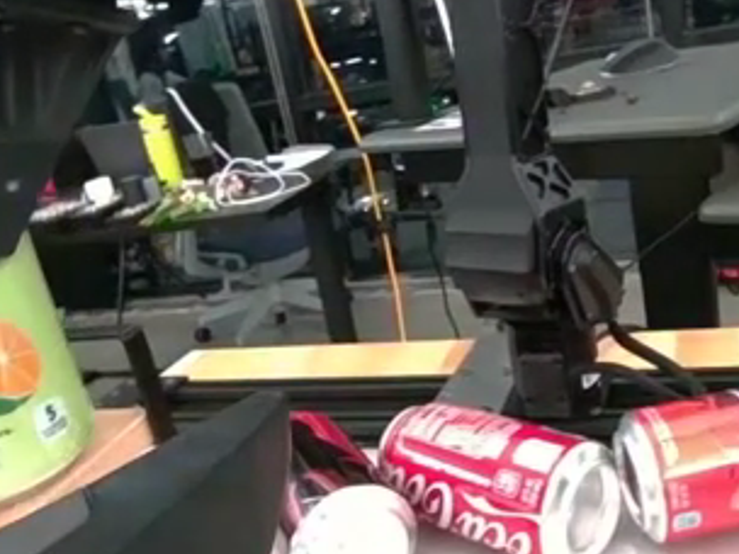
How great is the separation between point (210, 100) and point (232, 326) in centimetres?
87.9

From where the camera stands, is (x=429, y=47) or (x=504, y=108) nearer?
(x=504, y=108)

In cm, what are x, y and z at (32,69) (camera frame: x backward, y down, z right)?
(-21.8, -5.5, -8.8)

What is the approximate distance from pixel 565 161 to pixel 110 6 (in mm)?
624

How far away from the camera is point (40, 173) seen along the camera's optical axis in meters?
0.23

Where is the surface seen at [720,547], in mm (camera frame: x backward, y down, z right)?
(-368, 133, 173)

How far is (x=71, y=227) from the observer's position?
2061 millimetres

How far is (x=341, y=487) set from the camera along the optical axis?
385mm

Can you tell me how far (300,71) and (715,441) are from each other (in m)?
3.04

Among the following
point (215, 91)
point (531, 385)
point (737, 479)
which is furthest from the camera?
point (215, 91)

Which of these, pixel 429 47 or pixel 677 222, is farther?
pixel 429 47

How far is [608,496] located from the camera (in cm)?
37.2

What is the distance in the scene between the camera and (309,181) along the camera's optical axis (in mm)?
2018

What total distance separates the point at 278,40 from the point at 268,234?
77.7 cm

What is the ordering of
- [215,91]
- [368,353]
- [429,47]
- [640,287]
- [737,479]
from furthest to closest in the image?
[215,91], [429,47], [640,287], [368,353], [737,479]

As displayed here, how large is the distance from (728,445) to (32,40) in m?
0.32

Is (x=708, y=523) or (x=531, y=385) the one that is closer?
(x=708, y=523)

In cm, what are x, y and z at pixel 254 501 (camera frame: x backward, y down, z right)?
(-9.3, 2.6, -1.3)

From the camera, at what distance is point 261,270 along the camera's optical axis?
10.163 feet

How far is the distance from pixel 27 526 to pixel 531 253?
14.80 inches

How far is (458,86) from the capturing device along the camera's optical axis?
433 mm

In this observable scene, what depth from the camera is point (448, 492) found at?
1.286ft

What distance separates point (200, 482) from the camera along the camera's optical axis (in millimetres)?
79
